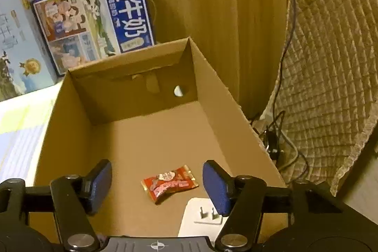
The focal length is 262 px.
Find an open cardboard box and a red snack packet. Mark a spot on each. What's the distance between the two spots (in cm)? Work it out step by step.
Open cardboard box: pixel (53, 120), depth ≈ 31.8 cm
Red snack packet: pixel (170, 184), depth ≈ 33.9 cm
Gap across the image ≈ 17.4 cm
Depth gap = 33.9 - 31.8 = 2.1 cm
Distance = sqrt(gap across the image^2 + depth gap^2) = sqrt(17.4^2 + 2.1^2) = 17.5 cm
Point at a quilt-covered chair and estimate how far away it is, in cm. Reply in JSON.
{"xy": [343, 78], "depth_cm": 51.2}
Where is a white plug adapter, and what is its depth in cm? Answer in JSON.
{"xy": [200, 216], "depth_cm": 27.2}
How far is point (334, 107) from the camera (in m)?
0.56
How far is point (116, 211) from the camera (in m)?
0.34
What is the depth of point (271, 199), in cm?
8.4
